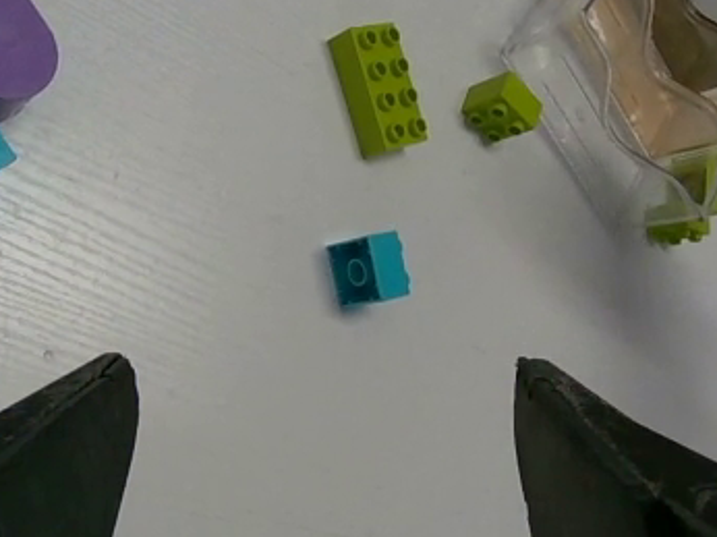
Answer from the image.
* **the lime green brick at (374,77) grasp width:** 0.036 metres
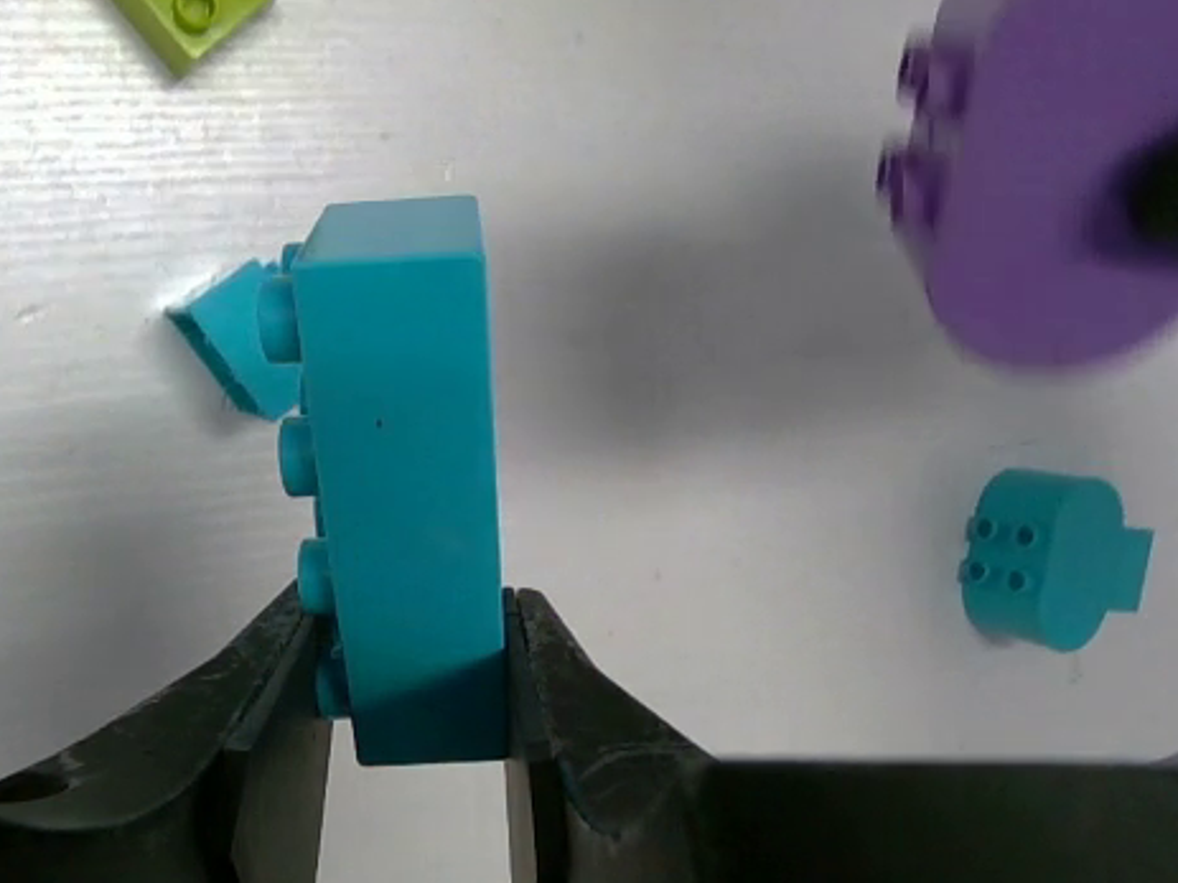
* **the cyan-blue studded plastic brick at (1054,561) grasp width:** 0.066 metres
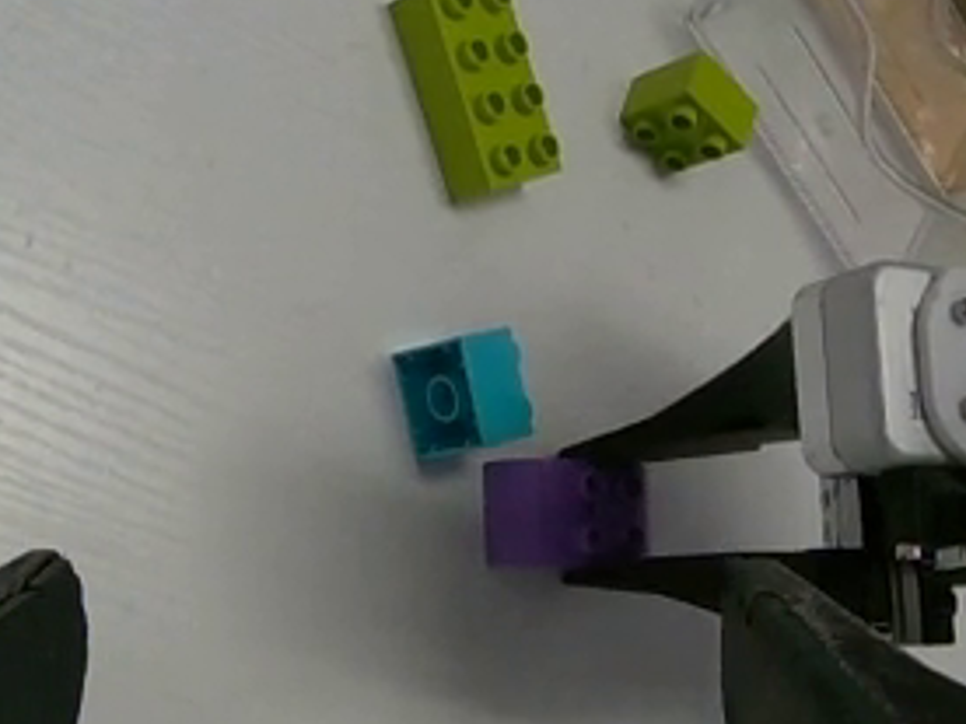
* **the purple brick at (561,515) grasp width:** 0.032 metres
